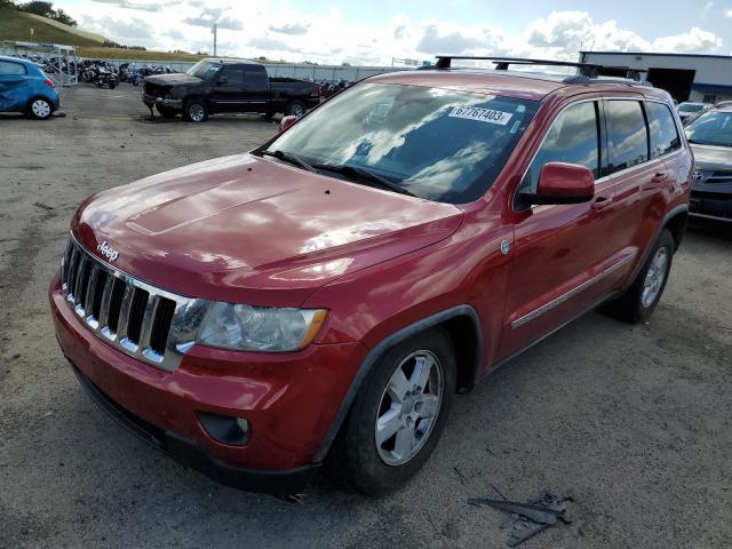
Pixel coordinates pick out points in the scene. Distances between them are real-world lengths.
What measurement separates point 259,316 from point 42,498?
1363 millimetres

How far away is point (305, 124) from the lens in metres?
4.12

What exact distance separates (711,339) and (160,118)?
18.5 meters

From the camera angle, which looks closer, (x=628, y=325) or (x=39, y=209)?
(x=628, y=325)

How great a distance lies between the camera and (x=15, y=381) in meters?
3.47

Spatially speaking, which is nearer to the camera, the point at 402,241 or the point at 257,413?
the point at 257,413

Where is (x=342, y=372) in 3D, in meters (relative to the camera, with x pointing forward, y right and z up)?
(2.24, -0.09, -0.36)

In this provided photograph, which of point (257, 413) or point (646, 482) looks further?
point (646, 482)

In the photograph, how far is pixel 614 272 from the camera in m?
4.26

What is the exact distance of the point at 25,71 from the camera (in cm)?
1603

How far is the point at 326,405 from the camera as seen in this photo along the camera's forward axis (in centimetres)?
224

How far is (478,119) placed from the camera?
11.0 ft

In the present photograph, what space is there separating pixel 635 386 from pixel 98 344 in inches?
130

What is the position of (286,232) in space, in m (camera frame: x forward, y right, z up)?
(2.54, -0.33, 0.17)

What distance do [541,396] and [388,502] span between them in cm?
149

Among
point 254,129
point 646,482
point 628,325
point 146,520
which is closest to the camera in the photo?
point 146,520

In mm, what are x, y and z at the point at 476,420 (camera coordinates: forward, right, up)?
(3475, 629, -831)

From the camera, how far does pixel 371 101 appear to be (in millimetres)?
3910

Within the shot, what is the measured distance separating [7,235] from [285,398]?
529 centimetres

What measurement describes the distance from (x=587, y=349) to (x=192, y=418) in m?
3.29

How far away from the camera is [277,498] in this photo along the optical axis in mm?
2553

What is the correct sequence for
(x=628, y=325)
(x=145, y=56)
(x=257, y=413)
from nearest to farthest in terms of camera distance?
(x=257, y=413)
(x=628, y=325)
(x=145, y=56)

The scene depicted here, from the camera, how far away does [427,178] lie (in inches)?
123
